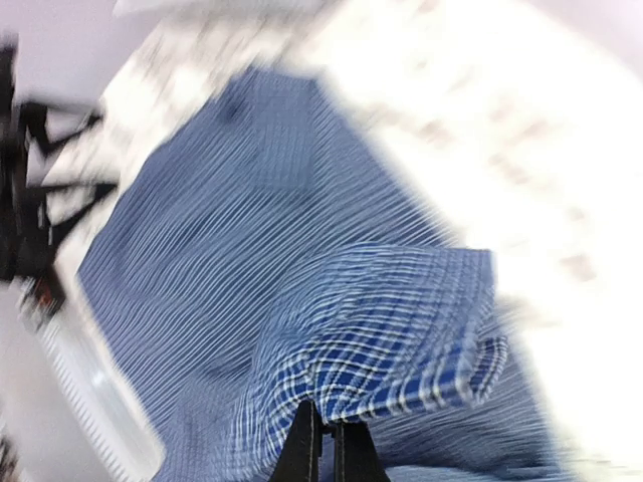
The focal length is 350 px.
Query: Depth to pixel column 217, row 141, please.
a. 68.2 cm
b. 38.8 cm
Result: b. 38.8 cm
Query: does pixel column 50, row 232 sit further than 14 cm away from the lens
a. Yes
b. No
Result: a. Yes
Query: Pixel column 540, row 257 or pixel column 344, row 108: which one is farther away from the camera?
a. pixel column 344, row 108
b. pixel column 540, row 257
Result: a. pixel column 344, row 108
